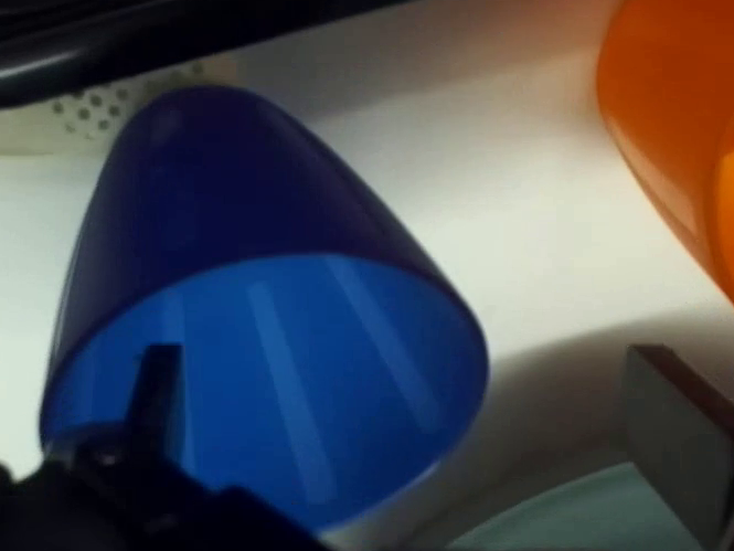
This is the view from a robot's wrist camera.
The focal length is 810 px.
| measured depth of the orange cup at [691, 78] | 0.147m |
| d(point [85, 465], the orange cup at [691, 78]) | 0.117m |
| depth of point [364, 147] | 0.205m |
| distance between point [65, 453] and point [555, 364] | 0.162m |
